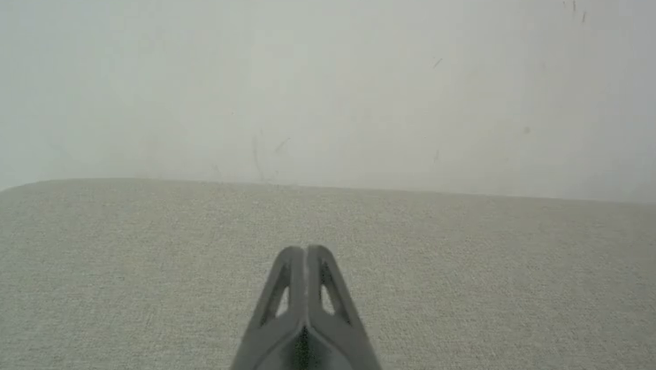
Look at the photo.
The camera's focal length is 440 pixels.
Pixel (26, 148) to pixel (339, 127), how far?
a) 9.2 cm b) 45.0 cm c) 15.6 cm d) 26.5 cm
b
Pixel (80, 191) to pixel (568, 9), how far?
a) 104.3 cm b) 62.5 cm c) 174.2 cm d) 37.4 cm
b
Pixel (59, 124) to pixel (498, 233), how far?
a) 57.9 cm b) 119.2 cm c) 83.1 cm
a
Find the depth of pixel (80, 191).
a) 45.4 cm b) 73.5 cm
a
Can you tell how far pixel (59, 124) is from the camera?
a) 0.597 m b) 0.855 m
a
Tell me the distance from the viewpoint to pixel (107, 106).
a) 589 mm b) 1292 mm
a
